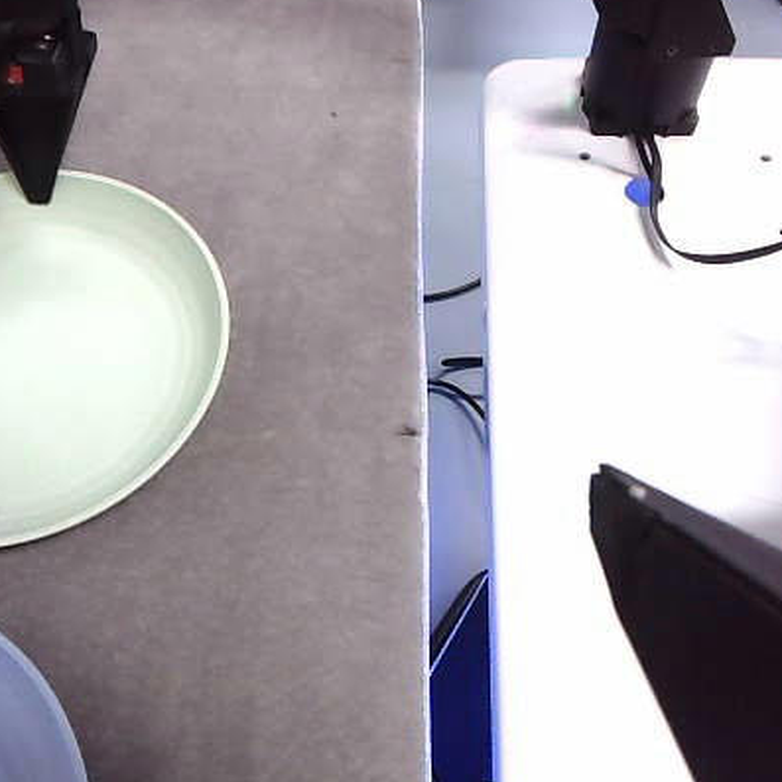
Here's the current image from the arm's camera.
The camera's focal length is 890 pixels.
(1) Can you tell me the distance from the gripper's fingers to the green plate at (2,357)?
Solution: About 0.323 metres
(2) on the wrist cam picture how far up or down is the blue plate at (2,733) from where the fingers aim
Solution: Down: 0.181 metres
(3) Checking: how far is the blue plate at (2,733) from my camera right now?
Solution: About 0.323 metres
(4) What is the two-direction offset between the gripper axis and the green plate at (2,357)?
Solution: Left: 0.137 metres, down: 0.095 metres
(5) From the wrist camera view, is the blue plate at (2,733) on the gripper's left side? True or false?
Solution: True
